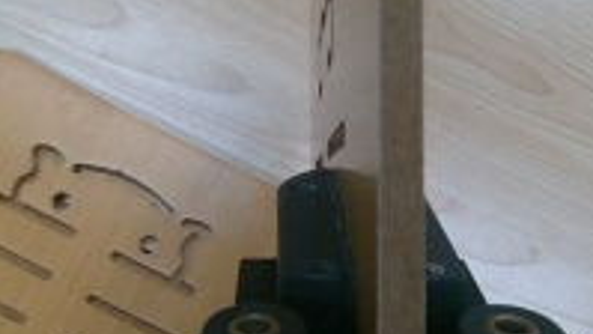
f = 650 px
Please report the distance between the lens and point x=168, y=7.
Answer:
23.3 cm
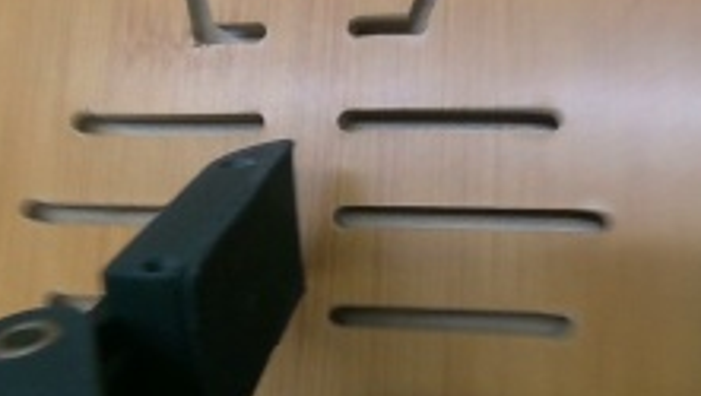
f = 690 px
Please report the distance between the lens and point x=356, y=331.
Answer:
11.3 cm
